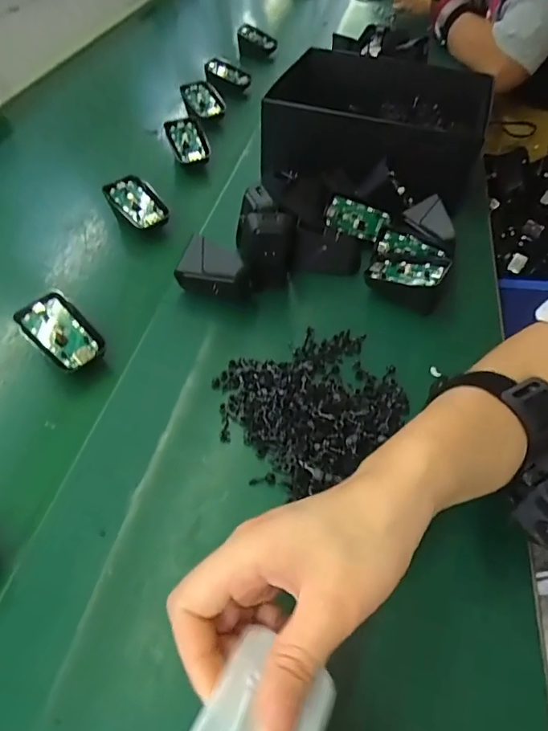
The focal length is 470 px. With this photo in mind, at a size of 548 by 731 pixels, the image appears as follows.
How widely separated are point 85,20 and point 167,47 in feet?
0.779

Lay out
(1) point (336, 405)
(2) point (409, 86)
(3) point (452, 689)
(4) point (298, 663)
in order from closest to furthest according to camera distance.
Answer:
(4) point (298, 663)
(3) point (452, 689)
(1) point (336, 405)
(2) point (409, 86)

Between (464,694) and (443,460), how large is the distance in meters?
0.138

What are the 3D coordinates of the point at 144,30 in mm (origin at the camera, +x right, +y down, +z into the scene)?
(-322, -831, 1179)

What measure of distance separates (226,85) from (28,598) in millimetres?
681

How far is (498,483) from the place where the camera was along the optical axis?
0.261 meters

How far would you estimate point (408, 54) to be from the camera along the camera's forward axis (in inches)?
29.71

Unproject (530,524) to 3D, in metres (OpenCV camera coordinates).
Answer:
(0.137, 0.085, 0.254)

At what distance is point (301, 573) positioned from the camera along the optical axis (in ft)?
0.638

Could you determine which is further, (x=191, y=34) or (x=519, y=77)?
(x=191, y=34)

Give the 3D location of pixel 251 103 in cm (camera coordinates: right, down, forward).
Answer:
(-3.3, -39.6, 71.7)

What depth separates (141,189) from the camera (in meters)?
0.494

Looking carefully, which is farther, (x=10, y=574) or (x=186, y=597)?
(x=10, y=574)

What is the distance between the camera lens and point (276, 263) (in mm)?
415

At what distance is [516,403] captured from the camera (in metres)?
0.259

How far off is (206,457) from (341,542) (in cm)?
14.9

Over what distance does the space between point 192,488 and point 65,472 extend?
0.307 ft

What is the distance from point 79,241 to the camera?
49.0 centimetres

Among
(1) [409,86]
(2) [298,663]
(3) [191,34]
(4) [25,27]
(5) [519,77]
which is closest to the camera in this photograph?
(2) [298,663]

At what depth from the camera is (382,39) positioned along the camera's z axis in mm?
747

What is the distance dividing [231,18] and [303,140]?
1038 millimetres

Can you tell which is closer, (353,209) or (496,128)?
(353,209)

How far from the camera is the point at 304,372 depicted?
372 millimetres
